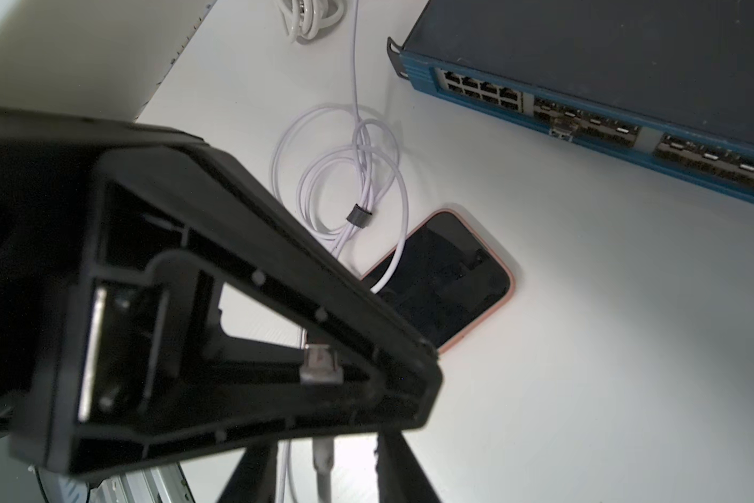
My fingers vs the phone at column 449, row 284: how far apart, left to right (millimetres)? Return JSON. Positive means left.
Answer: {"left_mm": -83}
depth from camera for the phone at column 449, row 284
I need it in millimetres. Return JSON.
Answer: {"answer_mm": 246}
